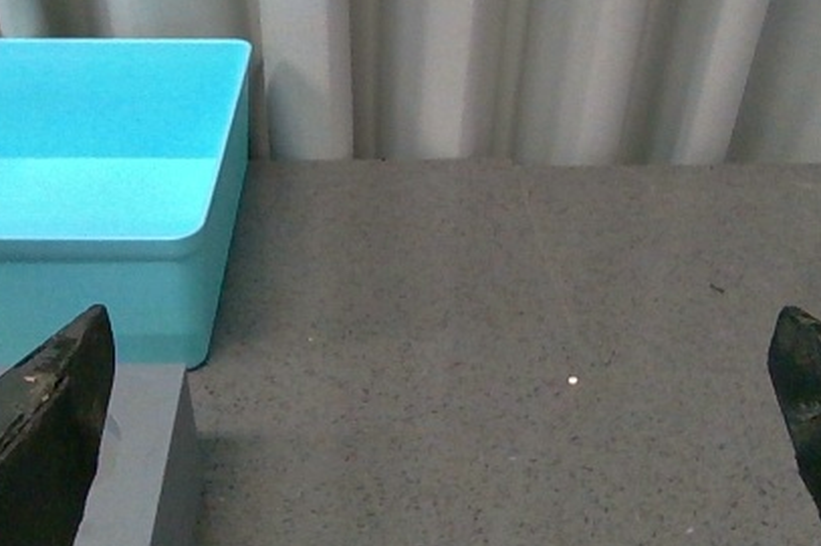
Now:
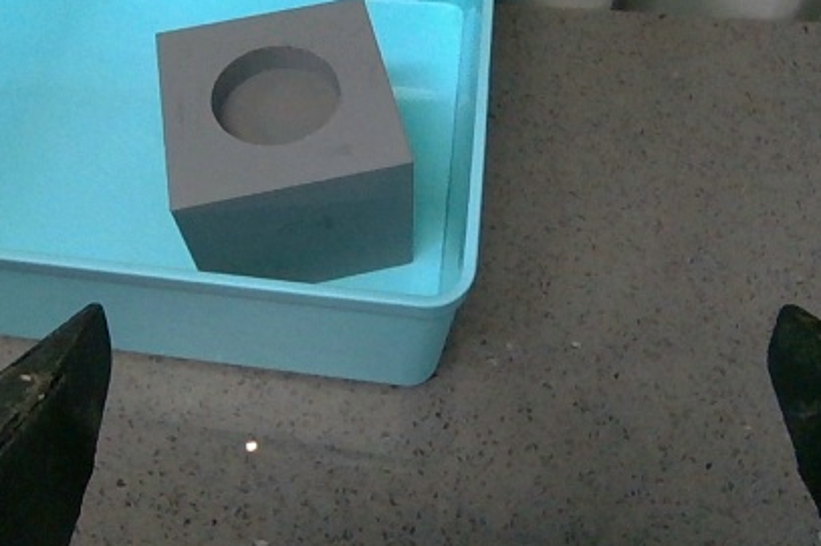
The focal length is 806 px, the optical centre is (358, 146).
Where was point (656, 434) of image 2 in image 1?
[361, 383]
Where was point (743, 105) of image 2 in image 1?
[434, 204]
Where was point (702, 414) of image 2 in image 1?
[394, 370]
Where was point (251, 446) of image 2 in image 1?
hidden
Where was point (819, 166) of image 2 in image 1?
[483, 232]
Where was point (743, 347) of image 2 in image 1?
[424, 332]
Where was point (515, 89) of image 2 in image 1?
[277, 205]
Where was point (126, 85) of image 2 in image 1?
out of view
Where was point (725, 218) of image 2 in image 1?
[417, 264]
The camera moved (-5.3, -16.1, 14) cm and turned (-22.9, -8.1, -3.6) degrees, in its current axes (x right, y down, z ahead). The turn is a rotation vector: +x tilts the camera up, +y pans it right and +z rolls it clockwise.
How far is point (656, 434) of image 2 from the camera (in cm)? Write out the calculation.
In image 1: (361, 383)
Lens distortion: small
With the camera's turn undone = (361, 383) rotated by (22.9, 8.1, 3.6) degrees = (471, 58)
Disparity in y = 58 − 434 = -376 px
Pixels from centre = 58 − 146 = -88 px
Depth = (focal length × move down − pixels from centre × move ahead) ÷ disparity = (806 × (-16.1) − (-88) × 14) ÷ (-376) = (-12976.6 − (-1232)) ÷ (-376) = -11744.6 ÷ (-376) = 31.2 cm
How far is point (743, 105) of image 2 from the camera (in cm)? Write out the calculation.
In image 1: (434, 204)
Lens distortion: small
With the camera's turn undone = (434, 204) rotated by (22.9, 8.1, 3.6) degrees = (567, -122)
Disparity in y = -122 − 105 = -227 px
Pixels from centre = -122 − 146 = -268 px
Depth = (focal length × move down − pixels from centre × move ahead) ÷ disparity = (806 × (-16.1) − (-268) × 14) ÷ (-227) = (-12976.6 − (-3752)) ÷ (-227) = -9224.6 ÷ (-227) = 40.6 cm
